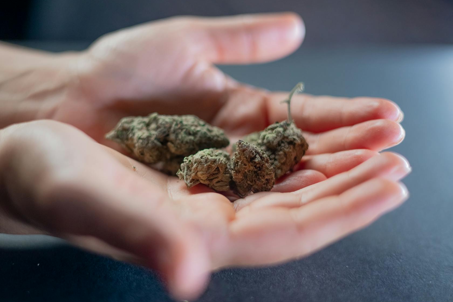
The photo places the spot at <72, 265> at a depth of 191 mm.
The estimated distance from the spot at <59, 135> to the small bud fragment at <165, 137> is 50 mm.
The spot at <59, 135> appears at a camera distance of 181 mm.
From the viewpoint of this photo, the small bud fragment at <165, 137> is 221 mm away.
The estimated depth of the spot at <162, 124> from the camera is 223 mm.
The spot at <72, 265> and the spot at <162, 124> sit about 63 mm from each other.
